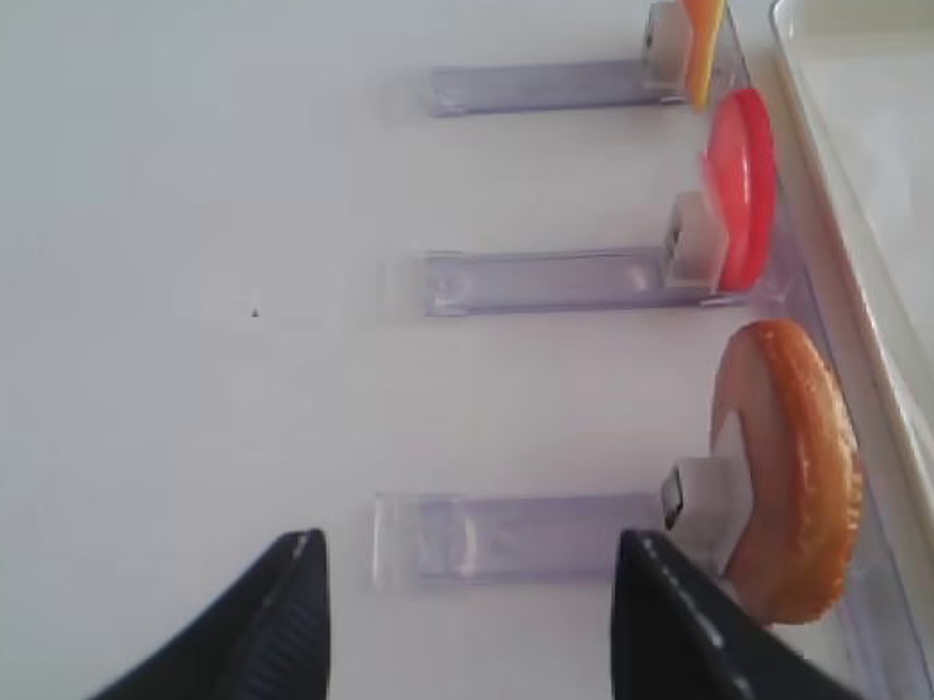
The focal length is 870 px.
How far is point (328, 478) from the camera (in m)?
0.350
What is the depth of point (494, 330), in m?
0.389
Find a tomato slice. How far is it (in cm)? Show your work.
Position in the image: (744, 189)
Opposite edges: (731, 89), (751, 288)
Span in the image = √((751 − 731)² + (288 − 89)²) = 200 px
True span ≈ 8.1 cm
Distance from the camera = focal length × true span / span in the image = 870 × 8.1 / 200 = 35.2 cm
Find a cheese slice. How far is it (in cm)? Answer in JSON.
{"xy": [703, 9], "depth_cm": 41.0}
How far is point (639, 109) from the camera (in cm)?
46.5
